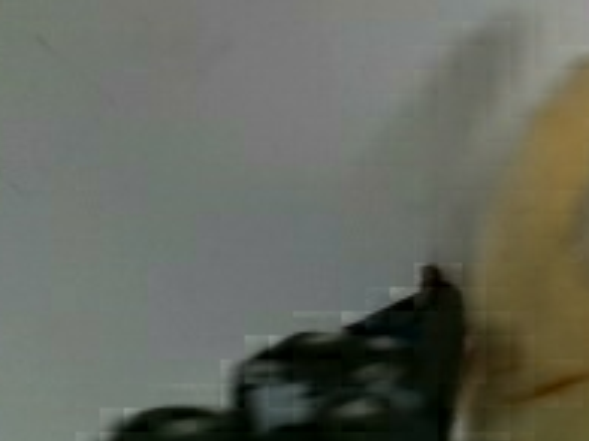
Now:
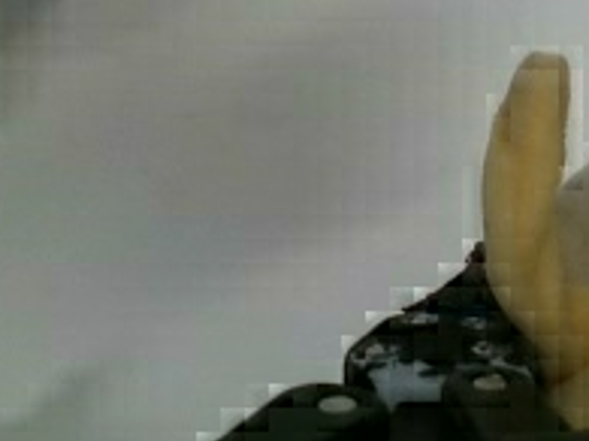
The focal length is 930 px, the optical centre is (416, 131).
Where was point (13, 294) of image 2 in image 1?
out of view
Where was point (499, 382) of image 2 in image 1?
on the gripper
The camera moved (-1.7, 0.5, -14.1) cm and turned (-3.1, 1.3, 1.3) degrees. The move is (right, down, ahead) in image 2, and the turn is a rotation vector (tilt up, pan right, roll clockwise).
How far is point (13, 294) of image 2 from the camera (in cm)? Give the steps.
Match in image 1: out of view, so can't triangulate
Estimated depth ≈ 30.3 cm
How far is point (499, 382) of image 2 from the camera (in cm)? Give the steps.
Match in image 1: it moves with the camera, so can't triangulate
Estimated depth ≈ 11.1 cm
